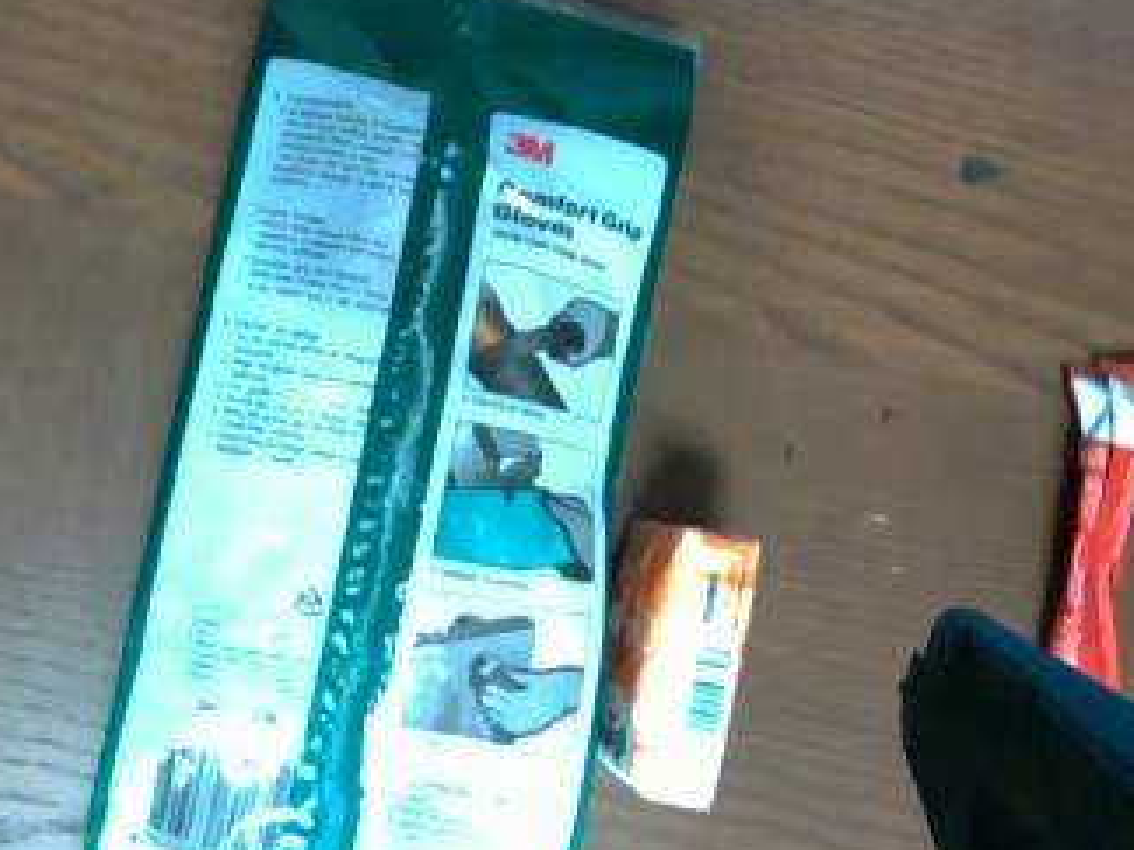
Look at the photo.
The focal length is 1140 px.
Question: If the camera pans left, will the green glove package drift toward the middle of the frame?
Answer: yes

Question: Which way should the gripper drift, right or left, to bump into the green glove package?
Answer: left

